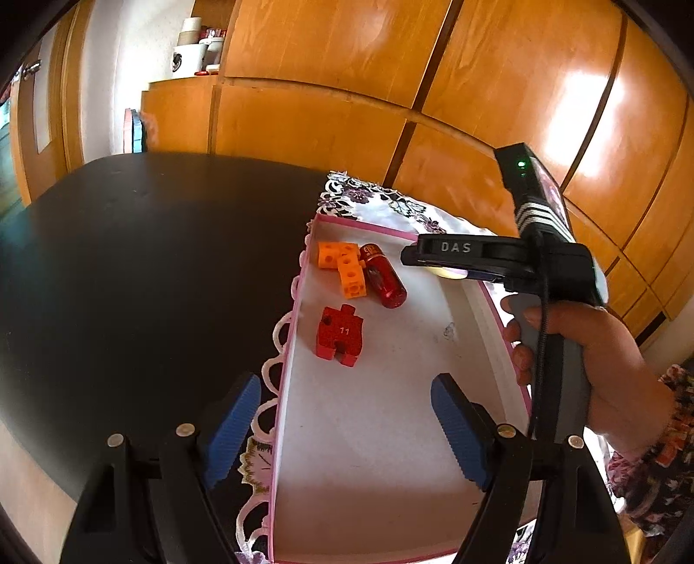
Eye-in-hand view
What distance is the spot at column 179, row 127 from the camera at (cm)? 40.9cm
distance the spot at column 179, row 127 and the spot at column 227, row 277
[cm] 48.6cm
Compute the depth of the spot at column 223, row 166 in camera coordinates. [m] 0.399m
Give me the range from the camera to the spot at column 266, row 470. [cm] 12.9cm
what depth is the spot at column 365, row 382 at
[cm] 18.4cm
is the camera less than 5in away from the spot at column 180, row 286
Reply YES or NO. NO
